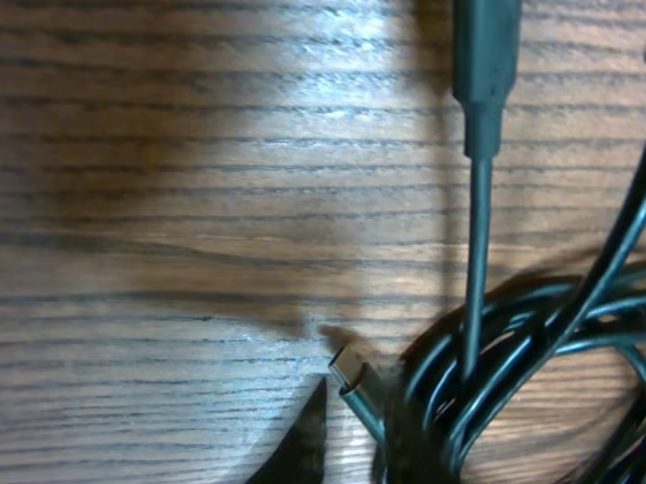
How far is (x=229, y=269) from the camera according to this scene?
9.4 centimetres

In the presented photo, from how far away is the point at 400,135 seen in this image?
8.9 centimetres

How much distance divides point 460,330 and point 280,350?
1.82 inches

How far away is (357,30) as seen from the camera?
3.11 inches

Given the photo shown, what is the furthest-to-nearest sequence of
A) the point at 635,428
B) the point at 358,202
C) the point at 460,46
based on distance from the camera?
the point at 635,428
the point at 358,202
the point at 460,46

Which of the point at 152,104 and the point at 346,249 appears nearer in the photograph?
the point at 152,104

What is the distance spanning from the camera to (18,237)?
0.083m

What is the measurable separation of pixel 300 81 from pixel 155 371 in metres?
0.070

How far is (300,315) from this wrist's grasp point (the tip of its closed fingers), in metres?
0.023

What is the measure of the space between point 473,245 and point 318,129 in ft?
0.130

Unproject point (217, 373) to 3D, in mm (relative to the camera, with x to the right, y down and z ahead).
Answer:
(-25, 31, 105)

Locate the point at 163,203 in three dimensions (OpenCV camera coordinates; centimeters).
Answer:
(-3.0, -0.7, 8.6)

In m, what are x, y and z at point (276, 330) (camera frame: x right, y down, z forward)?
(-0.011, 0.021, 0.103)

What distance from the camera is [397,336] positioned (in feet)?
0.369

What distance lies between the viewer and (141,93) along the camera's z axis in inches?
3.02

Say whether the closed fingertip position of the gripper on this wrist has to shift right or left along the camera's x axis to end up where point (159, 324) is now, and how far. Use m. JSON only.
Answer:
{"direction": "left", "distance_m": 0.042}

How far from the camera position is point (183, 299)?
0.095 meters

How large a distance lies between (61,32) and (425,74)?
0.204 ft

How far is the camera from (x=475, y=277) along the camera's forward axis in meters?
0.092

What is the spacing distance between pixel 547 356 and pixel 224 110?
9.0 centimetres

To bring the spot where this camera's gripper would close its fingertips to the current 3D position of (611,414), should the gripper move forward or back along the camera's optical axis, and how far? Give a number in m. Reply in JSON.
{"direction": "forward", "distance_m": 0.058}

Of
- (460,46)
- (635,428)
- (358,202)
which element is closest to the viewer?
(460,46)

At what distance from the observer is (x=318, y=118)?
3.33 inches

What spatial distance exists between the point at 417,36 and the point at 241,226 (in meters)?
0.051

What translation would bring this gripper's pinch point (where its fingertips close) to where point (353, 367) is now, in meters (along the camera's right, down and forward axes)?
(0.000, -0.003, 0.013)

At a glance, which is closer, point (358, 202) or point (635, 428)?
point (358, 202)

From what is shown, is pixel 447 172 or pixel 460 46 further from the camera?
pixel 447 172
